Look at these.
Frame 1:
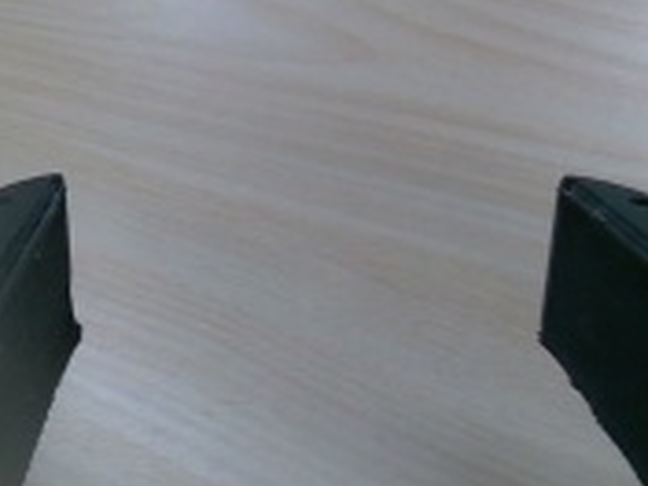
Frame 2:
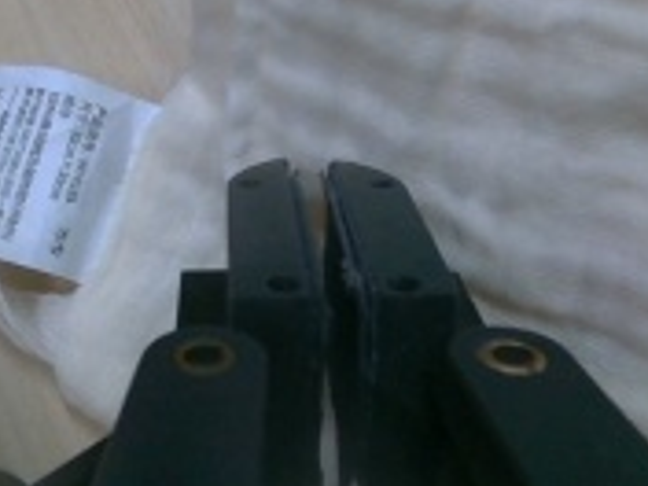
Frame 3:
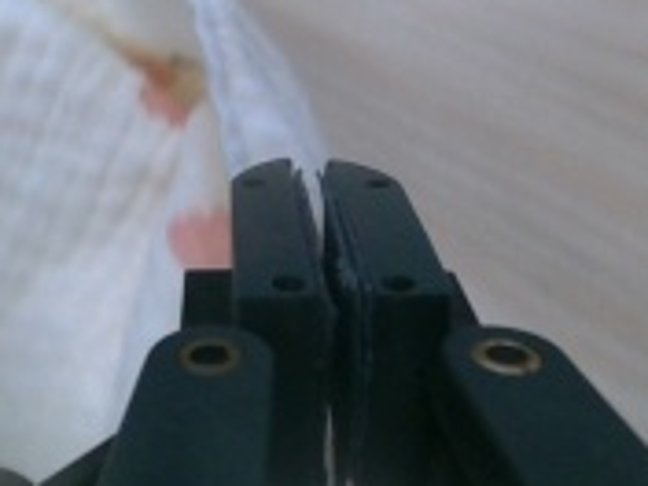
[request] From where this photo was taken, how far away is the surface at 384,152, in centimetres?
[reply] It's 18.3 cm away.
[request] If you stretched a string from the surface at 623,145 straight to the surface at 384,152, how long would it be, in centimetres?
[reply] About 5.0 cm, straight-line.
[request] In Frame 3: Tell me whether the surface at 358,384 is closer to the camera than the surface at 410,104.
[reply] Yep.
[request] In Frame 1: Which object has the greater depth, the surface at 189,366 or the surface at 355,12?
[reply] Looks like the surface at 355,12.
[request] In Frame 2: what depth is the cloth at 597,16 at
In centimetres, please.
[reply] The depth is 11.1 cm.
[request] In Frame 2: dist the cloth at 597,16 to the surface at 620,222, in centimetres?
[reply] It comes to 2.9 cm.
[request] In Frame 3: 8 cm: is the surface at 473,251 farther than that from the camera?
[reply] Yep.
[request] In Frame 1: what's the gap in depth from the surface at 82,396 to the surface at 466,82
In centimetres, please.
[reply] About 4.3 cm.
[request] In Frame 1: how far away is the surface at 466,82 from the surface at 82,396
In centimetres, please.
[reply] Straight line: 10.7 cm.
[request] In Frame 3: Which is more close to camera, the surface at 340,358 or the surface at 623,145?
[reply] The surface at 340,358 is closer.
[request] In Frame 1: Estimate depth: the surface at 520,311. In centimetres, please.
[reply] The camera is 14.8 cm from the surface at 520,311.
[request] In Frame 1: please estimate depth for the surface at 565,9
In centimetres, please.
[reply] 19.6 cm.
